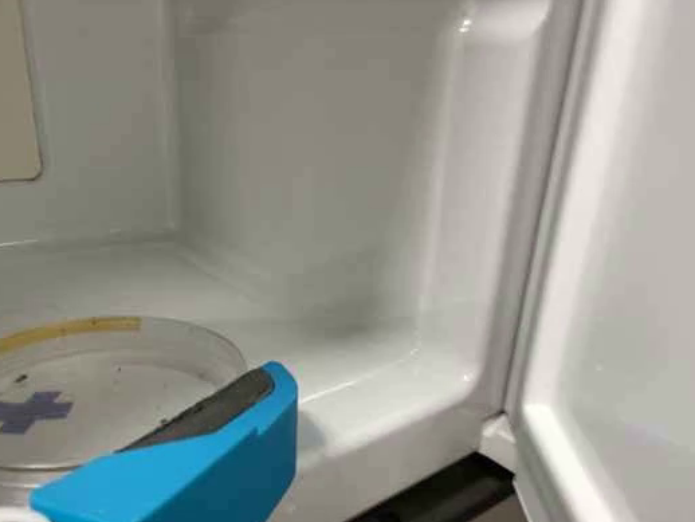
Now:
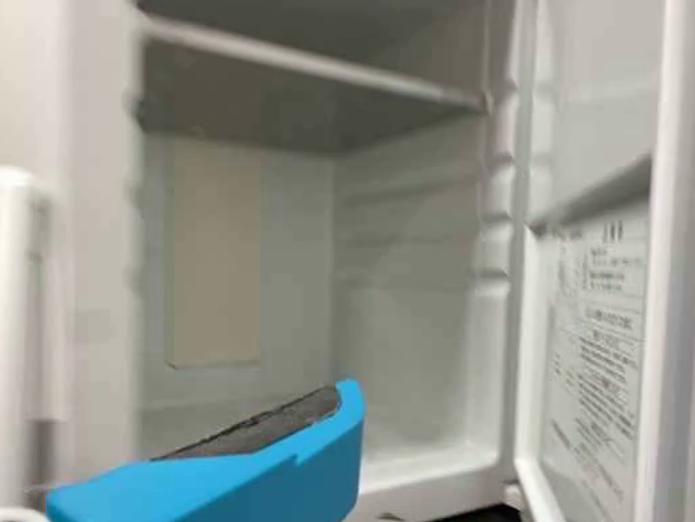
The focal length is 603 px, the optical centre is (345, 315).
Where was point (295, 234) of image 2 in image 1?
out of view
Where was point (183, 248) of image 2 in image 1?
out of view
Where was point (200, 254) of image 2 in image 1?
out of view
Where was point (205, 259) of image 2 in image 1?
out of view
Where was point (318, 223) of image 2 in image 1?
out of view
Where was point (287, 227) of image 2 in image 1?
out of view
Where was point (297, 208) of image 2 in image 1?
out of view
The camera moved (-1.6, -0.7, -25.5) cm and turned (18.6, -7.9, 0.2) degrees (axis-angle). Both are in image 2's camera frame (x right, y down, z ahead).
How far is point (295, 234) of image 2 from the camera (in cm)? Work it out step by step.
In image 1: out of view, so can't triangulate
Estimated depth ≈ 65.5 cm
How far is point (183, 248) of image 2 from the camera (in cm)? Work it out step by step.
In image 1: out of view, so can't triangulate
Estimated depth ≈ 60.6 cm
